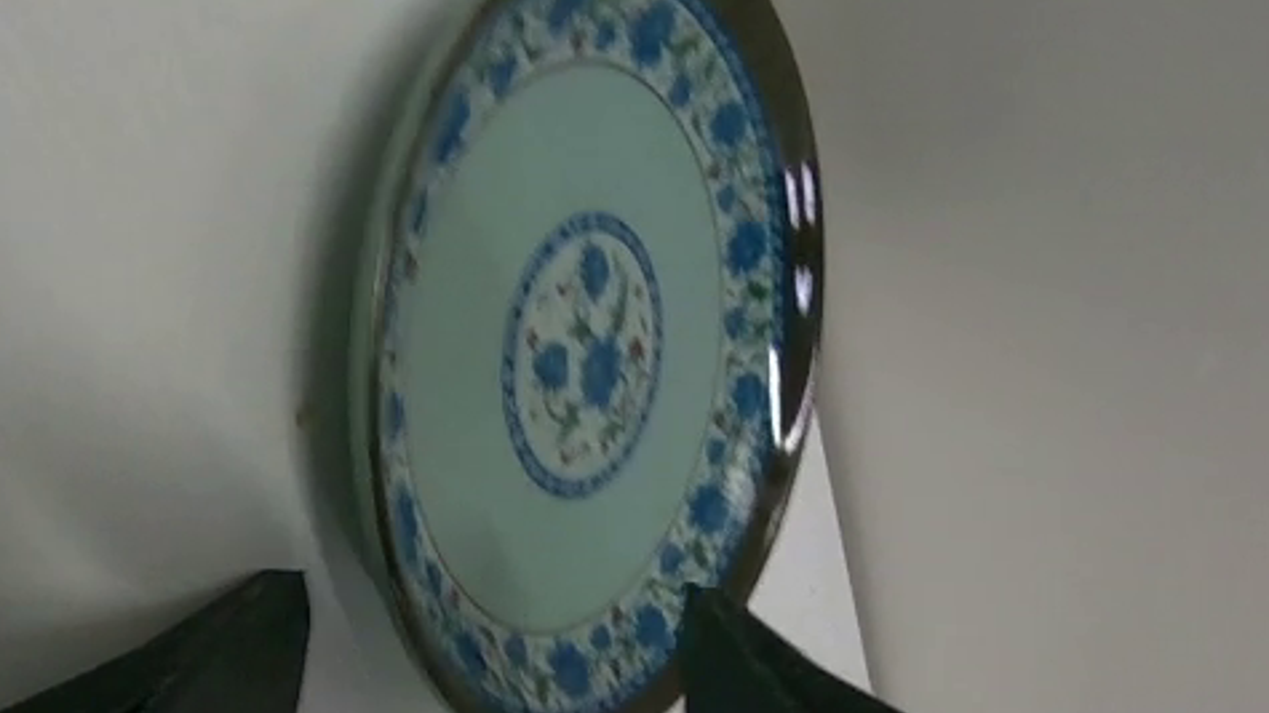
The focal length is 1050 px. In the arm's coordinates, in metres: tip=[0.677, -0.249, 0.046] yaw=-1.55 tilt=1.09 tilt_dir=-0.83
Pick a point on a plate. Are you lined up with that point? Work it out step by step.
Plate: at (586, 332)
Spot straight below the gripper: (408, 585)
Gap right in the image ≈ 0.059 m
Gap up in the image ≈ 0.033 m
Image right, in the arm's axes = (cos(yaw), sin(yaw)) = (cos(-1.55), sin(-1.55)) = (0.021, -1.000)
Image up, in the arm's axes = (-sin(yaw), cos(yaw)) = (1.000, 0.021)
Move = gap right × image right + gap up × image up = 0.059 × (0.021, -1.000) + 0.033 × (1.000, 0.021) = (0.034, -0.058) m
Goal = tip + move = (0.677, -0.249) + (0.034, -0.058) = (0.711, -0.307) m
Distance to move = √(0.034² + (-0.058)²) = 0.067 m
Lined up (within 0.02 m)? 0.067 ≥ 0.02, so no
